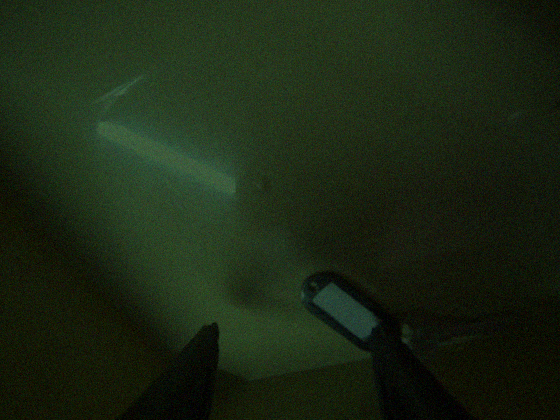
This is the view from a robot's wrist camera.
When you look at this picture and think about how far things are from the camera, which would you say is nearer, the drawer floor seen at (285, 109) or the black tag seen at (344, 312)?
drawer floor
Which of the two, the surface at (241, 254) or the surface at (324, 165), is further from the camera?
surface at (241, 254)
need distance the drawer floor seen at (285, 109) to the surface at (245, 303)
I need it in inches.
3.2
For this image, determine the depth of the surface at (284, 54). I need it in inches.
2.6
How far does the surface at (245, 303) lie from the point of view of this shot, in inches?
4.4
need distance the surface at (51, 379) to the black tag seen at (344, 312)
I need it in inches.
4.5
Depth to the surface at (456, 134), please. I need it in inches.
2.7
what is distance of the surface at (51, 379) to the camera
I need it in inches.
3.6
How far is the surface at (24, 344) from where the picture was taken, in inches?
3.5
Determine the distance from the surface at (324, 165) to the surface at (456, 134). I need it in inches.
1.6
